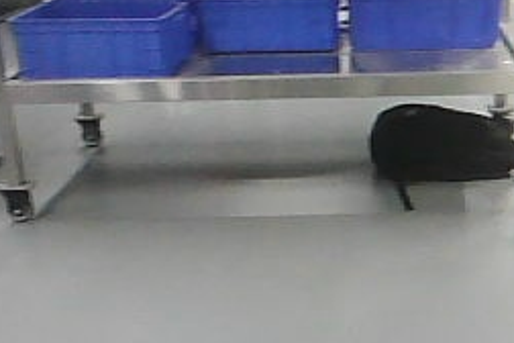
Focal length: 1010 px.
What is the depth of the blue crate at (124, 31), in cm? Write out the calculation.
True span: about 50.3 cm
Edge pixels: (15, 34), (196, 30)
Apparent span = sqrt((196 - 15)^2 + (34 - 30)^2) = 181 px
Distance from the camera = focal length * true span / apparent span = 1010 * 50.3 / 181 = 280.7 cm
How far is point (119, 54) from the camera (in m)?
2.667
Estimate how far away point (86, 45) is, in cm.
266.4
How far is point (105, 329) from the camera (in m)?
2.165
